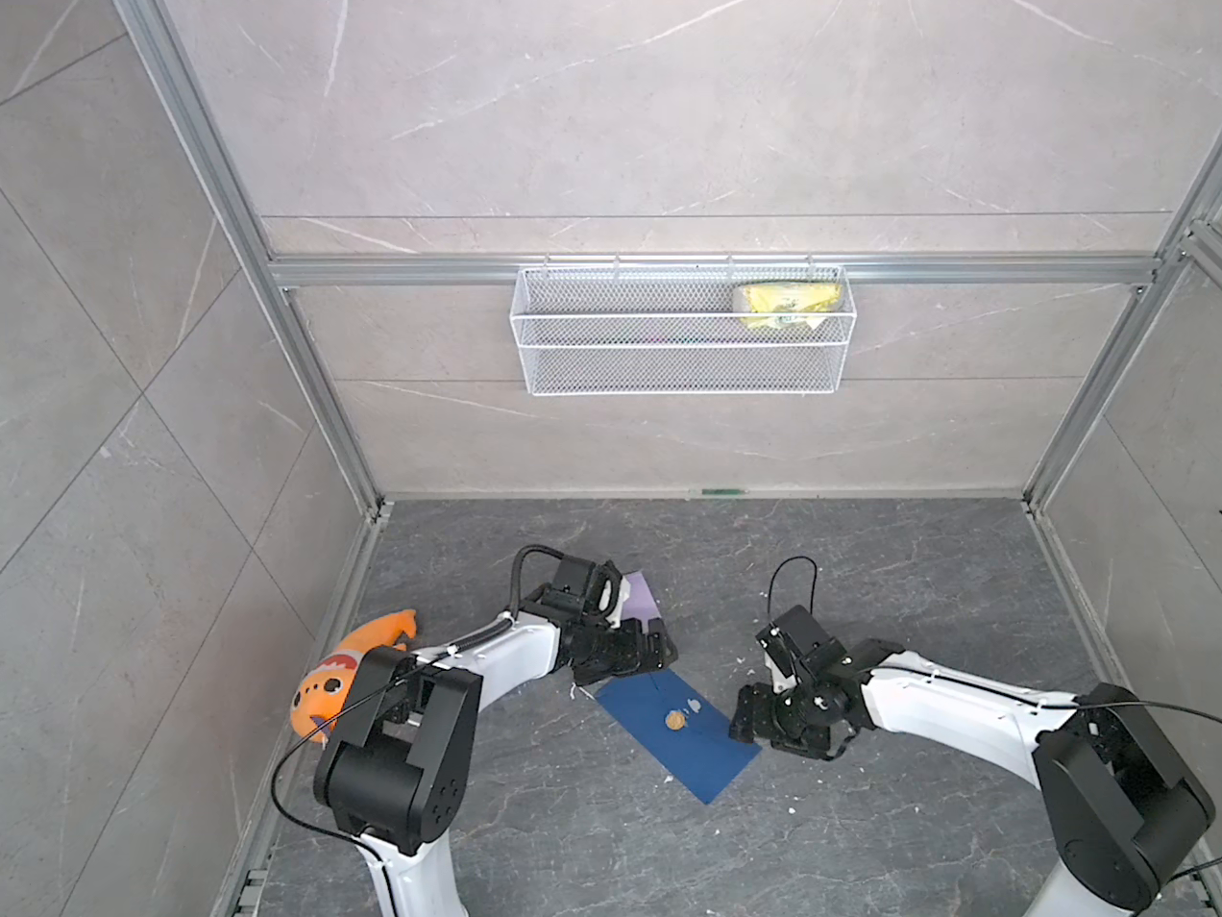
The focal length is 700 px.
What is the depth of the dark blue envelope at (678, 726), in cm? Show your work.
Actual size ≈ 12.1 cm
Edge pixels: (647, 757), (709, 695)
Size in pixels = √((709 − 647)² + (757 − 695)²) = 88 px
Distance from the camera = focal length × actual size ÷ size in pixels = 700 × 12.1 ÷ 88 = 96.2 cm
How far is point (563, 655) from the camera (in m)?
0.736
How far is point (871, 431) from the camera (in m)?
1.172
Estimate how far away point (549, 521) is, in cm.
120.1
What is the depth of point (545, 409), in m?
1.137
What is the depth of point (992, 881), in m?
0.833
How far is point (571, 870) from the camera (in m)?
0.837
